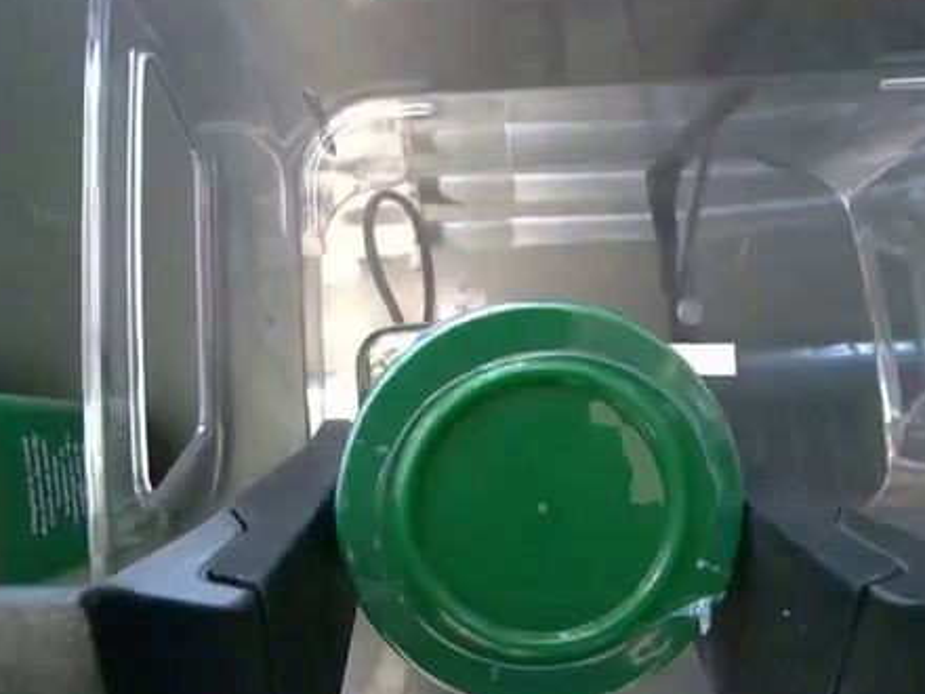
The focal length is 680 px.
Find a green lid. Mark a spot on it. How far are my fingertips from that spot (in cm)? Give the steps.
Where the fingertips would meet: pixel (506, 455), depth ≈ 11.0 cm
Green lid: pixel (537, 501), depth ≈ 7.6 cm
Ahead = object depth − fingertip depth = 7.6 − 11.0 = -3.4 cm
Right of the fingertips ≈ 0.0 cm
Down from the fingertips ≈ -0.1 cm
Distance = √(ahead² + right² + down²) = √((-3.4)² + 0.0² + (-0.1)²) = 3.4 cm
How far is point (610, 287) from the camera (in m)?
0.206
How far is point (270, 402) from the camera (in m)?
0.195
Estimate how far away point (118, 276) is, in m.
0.101
